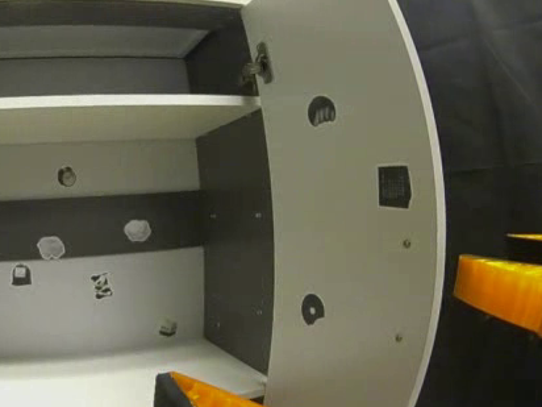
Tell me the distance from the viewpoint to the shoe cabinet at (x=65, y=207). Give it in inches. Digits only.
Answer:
27.0
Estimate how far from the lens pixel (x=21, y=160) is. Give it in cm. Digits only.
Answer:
64.1
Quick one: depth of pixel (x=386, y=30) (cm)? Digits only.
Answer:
33.2
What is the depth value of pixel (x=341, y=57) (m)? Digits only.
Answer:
0.394
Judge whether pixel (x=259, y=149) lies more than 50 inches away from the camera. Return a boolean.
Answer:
false
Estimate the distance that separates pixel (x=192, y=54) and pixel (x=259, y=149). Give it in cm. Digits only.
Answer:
31.8
